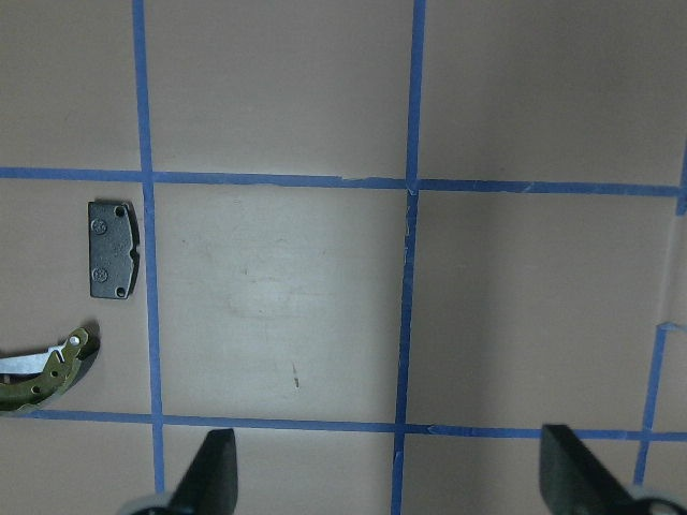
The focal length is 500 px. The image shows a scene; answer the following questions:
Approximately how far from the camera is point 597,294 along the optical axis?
1.522ft

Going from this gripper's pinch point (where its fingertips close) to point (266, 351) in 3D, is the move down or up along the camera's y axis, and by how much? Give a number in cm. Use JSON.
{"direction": "down", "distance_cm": 3.2}

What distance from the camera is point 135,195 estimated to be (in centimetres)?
45.6

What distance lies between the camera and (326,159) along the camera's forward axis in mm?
446

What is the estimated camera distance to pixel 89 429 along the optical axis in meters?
0.501

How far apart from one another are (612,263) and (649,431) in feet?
0.582

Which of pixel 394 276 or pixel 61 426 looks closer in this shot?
pixel 394 276

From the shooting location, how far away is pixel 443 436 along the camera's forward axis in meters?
0.494

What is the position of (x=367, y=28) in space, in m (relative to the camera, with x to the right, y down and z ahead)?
(0.018, -0.197, 0.425)

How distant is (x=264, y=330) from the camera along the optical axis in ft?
1.567

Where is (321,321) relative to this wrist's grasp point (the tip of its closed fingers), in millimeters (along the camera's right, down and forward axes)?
(-36, 2, 314)

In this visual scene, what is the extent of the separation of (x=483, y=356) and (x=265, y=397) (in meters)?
0.216

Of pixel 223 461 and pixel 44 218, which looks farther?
pixel 44 218

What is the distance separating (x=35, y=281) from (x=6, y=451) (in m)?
0.186

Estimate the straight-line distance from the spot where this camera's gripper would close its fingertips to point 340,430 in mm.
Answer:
354

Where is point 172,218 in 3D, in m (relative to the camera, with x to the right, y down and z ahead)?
(-0.160, -0.038, 0.459)

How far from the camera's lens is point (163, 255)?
466mm

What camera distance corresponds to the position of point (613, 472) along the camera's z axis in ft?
1.630

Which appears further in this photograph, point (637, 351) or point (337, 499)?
point (337, 499)

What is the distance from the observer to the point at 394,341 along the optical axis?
0.477 metres

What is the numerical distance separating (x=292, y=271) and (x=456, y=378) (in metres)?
0.189

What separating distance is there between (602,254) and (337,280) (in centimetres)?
24.5

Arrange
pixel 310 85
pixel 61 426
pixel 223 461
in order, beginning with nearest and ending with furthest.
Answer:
1. pixel 223 461
2. pixel 310 85
3. pixel 61 426

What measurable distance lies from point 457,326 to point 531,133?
7.37 inches

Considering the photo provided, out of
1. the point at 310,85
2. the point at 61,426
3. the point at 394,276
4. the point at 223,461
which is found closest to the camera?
the point at 223,461

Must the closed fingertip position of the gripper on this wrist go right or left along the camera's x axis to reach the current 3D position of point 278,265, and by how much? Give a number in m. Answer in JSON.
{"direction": "left", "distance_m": 0.076}

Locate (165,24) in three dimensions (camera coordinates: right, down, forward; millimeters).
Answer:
(-155, -203, 428)
